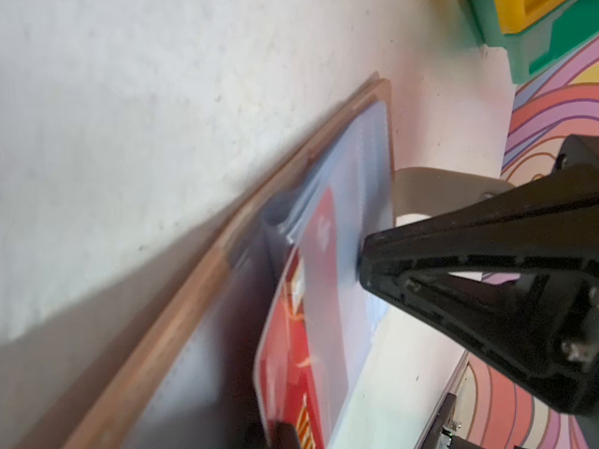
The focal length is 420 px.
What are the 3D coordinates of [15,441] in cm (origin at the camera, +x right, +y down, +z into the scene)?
(-4.2, 3.0, 5.9)

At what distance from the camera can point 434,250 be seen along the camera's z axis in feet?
0.45

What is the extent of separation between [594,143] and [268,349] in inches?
5.58

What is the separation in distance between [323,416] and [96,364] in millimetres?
77

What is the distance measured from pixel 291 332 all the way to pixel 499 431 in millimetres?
766

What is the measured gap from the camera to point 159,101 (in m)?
0.07

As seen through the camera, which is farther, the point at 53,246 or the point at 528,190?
the point at 528,190

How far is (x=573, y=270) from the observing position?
0.12 meters

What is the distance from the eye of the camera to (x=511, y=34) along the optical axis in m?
0.24

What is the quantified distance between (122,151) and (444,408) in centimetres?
51.8

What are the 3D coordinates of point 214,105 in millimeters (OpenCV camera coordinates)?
(-16, -21, 78)

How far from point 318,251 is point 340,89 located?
0.158ft

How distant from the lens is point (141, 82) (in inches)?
2.47

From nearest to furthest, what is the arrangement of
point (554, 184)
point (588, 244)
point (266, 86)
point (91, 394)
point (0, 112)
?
point (0, 112) → point (91, 394) → point (266, 86) → point (588, 244) → point (554, 184)

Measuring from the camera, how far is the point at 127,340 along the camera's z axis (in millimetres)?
73

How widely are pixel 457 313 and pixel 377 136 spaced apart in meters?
0.06

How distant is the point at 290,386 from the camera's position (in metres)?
0.10

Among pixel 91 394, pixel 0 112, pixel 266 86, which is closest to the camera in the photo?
pixel 0 112

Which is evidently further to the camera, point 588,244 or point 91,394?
point 588,244

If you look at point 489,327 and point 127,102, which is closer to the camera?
point 127,102

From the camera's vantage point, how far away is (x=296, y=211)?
99 millimetres

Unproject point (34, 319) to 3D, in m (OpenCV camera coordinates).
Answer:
(-0.038, 0.013, 0.057)

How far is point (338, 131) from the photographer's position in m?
0.12
